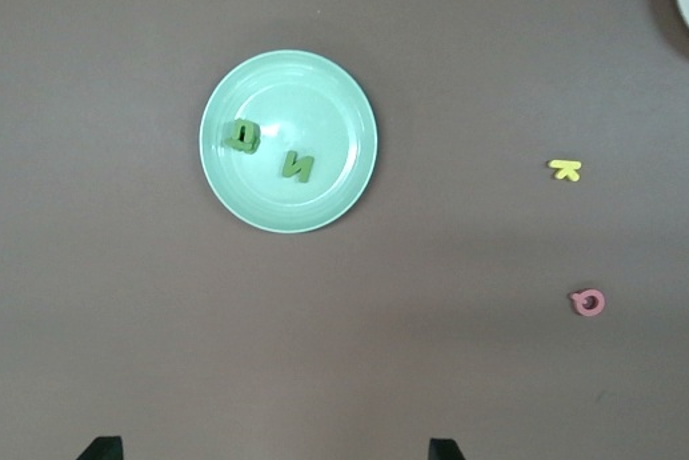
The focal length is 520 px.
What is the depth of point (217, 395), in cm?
66.7
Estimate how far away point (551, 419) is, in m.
0.65
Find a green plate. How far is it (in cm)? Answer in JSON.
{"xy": [323, 108], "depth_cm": 58.5}
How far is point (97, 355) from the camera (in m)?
0.67
